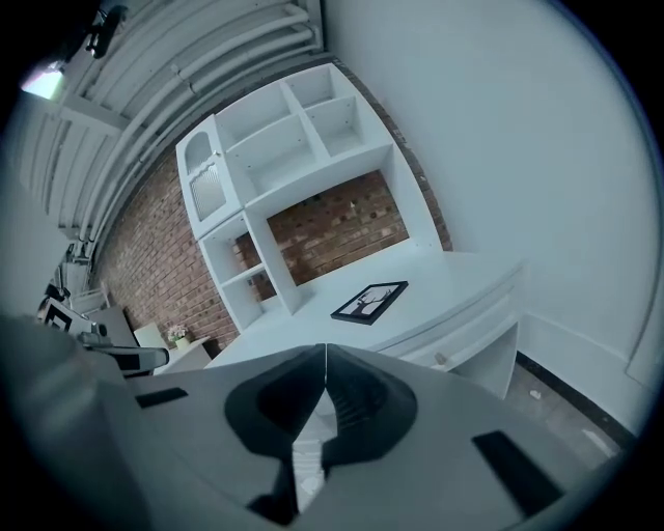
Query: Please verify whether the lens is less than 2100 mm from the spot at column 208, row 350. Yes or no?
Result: yes
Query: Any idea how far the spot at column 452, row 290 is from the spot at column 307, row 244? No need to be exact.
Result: ~764 mm
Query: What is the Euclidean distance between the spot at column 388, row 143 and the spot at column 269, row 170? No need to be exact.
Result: ~650 mm
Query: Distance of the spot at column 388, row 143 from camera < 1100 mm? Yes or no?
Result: yes
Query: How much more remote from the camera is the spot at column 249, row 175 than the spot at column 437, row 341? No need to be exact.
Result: ~511 mm
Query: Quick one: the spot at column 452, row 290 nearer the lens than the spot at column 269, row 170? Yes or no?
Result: yes
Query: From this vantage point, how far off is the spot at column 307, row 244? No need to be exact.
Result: ~914 mm
